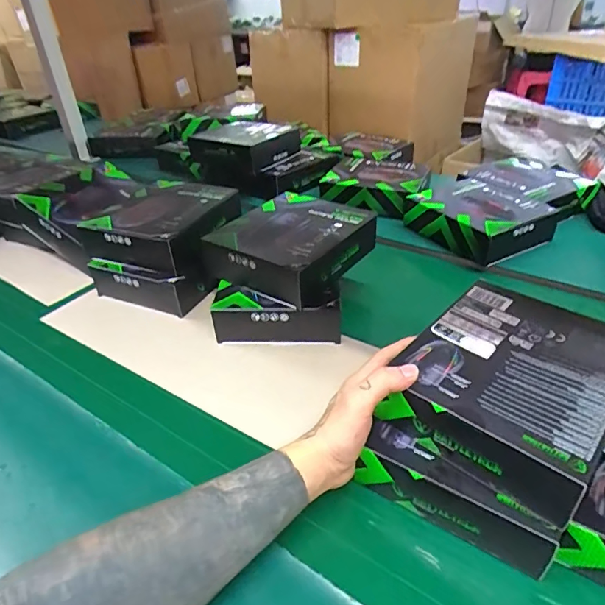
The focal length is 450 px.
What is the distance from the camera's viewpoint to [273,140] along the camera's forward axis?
0.91 metres

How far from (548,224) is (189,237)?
539 millimetres

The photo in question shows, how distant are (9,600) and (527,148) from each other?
156.9 cm

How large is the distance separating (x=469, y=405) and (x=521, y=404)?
0.125ft

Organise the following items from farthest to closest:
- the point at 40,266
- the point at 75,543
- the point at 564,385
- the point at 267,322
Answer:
the point at 40,266, the point at 267,322, the point at 564,385, the point at 75,543

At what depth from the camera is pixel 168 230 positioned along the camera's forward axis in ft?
1.94

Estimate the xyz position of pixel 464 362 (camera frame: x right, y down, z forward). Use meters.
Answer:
(0.136, 0.050, 0.378)

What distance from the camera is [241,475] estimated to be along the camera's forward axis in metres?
0.34

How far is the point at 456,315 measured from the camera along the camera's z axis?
426mm

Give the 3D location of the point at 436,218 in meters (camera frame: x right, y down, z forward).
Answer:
(0.211, -0.133, 0.715)

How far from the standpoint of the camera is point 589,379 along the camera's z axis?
351 millimetres

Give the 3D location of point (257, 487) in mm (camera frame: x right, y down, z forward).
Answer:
(-33, 138, 337)

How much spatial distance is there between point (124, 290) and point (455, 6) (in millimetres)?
1601

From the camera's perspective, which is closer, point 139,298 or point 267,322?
point 267,322

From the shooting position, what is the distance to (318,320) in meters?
0.54

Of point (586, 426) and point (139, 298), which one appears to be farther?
point (139, 298)

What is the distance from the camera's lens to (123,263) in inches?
24.51

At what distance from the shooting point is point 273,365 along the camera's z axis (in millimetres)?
584

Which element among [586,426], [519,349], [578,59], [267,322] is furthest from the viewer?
[578,59]

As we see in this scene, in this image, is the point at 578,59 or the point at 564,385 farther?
the point at 578,59

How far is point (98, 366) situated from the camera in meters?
0.54

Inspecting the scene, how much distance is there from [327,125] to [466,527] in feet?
5.06

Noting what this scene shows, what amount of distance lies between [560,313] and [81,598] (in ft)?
1.41
